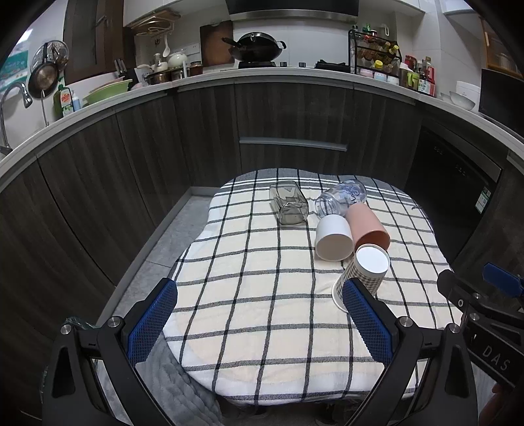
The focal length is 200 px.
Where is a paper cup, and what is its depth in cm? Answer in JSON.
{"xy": [333, 242], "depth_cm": 31.7}
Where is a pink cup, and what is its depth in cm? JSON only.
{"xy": [366, 226], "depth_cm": 31.4}
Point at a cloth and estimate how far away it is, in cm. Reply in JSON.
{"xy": [255, 327], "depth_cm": 25.9}
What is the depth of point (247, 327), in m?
0.26
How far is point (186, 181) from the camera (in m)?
1.27
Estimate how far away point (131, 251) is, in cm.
82.7
